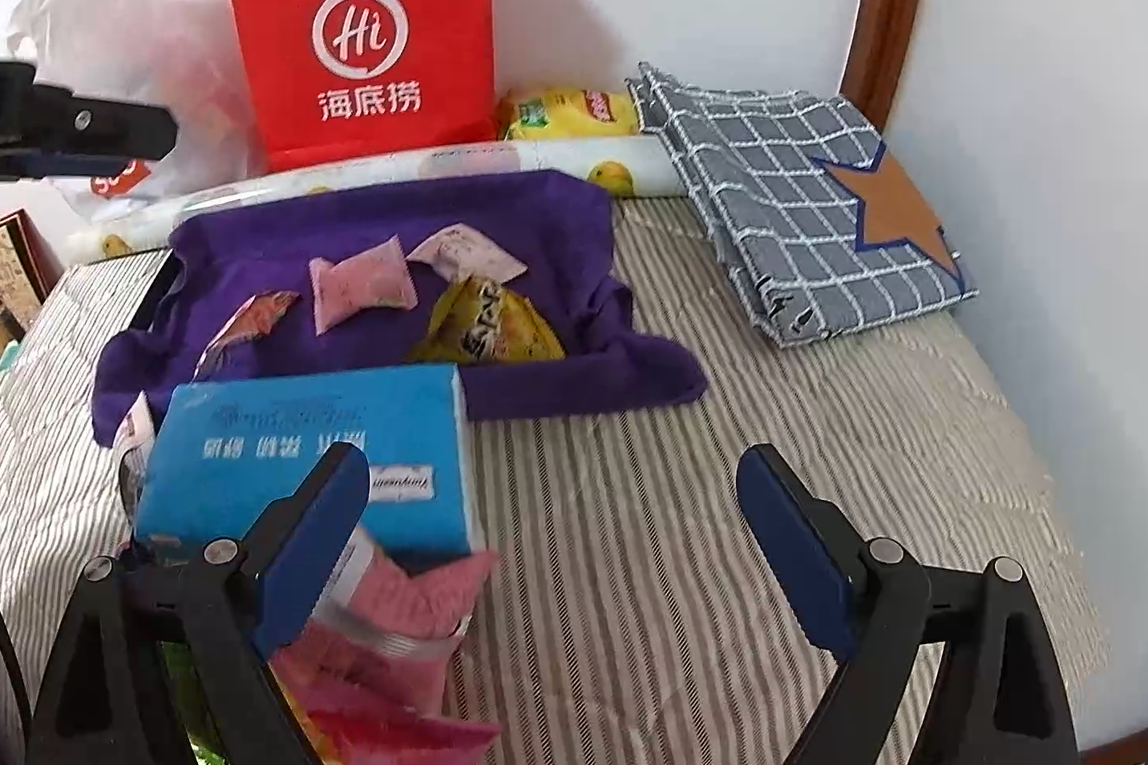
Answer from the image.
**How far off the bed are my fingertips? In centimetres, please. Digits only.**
10.8

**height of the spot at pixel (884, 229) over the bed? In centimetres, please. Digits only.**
3.4

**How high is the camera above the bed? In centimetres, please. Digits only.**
22.4

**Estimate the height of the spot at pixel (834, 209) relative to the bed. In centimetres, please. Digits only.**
3.6

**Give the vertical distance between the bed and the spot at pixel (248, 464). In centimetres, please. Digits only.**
6.0

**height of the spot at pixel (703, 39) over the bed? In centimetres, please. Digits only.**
12.4

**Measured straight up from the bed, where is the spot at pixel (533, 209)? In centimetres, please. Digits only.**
1.9

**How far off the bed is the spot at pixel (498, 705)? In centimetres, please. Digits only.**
0.0

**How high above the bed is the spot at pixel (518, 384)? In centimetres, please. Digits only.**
2.9

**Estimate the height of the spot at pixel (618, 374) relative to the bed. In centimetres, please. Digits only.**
2.5

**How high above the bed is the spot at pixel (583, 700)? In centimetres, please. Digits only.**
0.0

